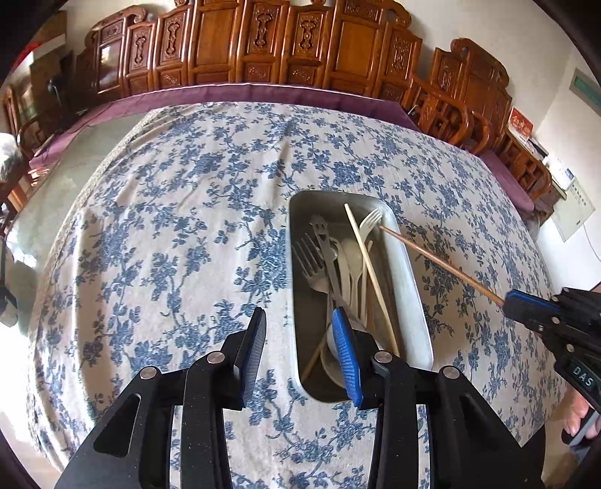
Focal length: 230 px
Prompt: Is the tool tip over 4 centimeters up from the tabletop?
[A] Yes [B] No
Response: A

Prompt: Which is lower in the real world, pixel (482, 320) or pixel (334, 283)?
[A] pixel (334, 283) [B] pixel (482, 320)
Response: B

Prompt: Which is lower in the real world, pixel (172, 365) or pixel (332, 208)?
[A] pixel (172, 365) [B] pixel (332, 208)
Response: A

